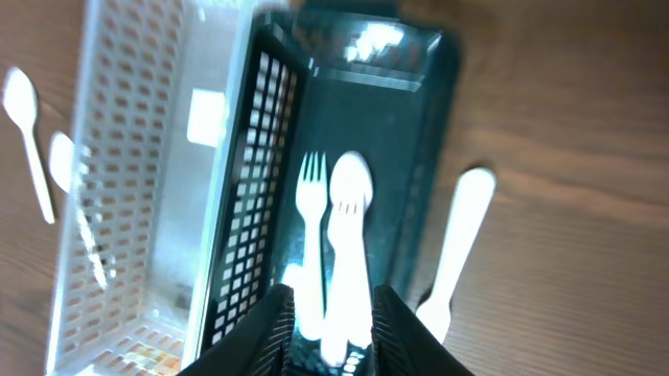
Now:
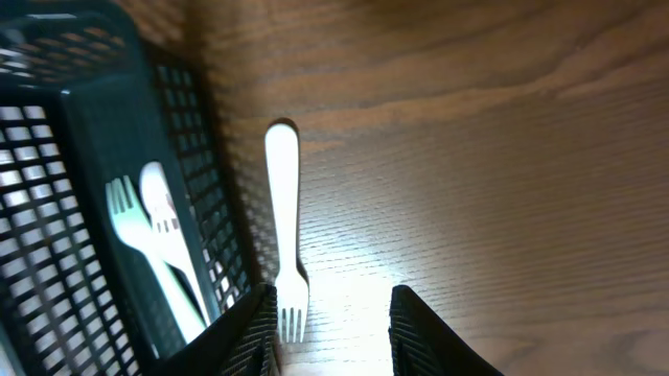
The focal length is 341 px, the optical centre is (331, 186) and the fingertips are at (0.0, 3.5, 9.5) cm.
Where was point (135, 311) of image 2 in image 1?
[269, 266]
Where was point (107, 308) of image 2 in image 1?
[258, 252]
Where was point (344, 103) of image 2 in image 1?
[540, 173]
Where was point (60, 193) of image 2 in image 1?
[269, 144]
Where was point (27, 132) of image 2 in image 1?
[276, 87]
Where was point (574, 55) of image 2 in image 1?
out of view
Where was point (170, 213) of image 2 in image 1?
[359, 200]
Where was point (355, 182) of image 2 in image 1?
[515, 242]
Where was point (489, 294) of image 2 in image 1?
out of view
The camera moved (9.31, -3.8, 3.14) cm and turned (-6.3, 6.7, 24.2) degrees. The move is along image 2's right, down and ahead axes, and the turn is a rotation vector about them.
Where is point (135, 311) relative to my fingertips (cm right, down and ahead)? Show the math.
In image 1: (269, 266)
Lens distortion: small
With the camera's turn undone = (269, 266) rotated by (6.3, -6.7, -24.2) degrees = (261, 256)
Disparity in x = 261 − 135 = 126 px
Pixels from centre = 261 − 331 = -70 px
Depth = (focal length × move right − pixels from centre × move ahead) ÷ disparity = (341 × 9.31 − (-70) × 3.14) ÷ 126 = (3174.71 − (-219.8)) ÷ 126 = 3394.51 ÷ 126 = 26.9 cm
Right of the camera ≈ -15.7 cm
Down from the camera ≈ 10.0 cm
From the fingertips = (right, down, depth) − fingertips = (-15.7, 10.0, 26.9) − (0.0, 3.5, 9.5) = (-15.7, 6.5, 17.4) cm
Between the fingers? no
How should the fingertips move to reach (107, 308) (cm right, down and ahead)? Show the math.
In image 1: (258, 252)
Lens distortion: small
With the camera's turn undone = (258, 252) rotated by (6.3, -6.7, -24.2) degrees = (245, 249)
Disparity in x = 245 − 107 = 138 px
Pixels from centre = 245 − 331 = -86 px
Depth = (focal length × move right − pixels from centre × move ahead) ÷ disparity = (341 × 9.31 − (-86) × 3.14) ÷ 138 = (3174.71 − (-270.04)) ÷ 138 = 3444.75 ÷ 138 = 25.0 cm
Right of the camera ≈ -16.7 cm
Down from the camera ≈ 9.1 cm
From the fingertips = (right, down, depth) − fingertips = (-16.7, 9.1, 25.0) − (0.0, 3.5, 9.5) = (-16.7, 5.6, 15.5) cm
Between the fingers? no
